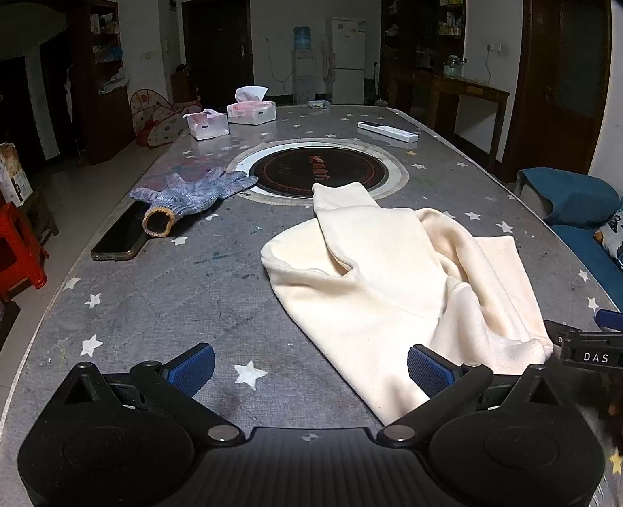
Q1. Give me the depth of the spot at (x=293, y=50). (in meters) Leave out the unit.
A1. 3.895

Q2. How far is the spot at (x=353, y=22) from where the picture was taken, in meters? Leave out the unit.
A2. 3.380

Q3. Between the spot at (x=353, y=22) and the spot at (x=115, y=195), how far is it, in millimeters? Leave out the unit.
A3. 3838

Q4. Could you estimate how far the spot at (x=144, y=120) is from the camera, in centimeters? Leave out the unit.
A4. 325.4

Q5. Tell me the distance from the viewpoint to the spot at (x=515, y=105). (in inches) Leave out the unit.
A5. 69.7

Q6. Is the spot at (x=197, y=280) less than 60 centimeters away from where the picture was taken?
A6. yes

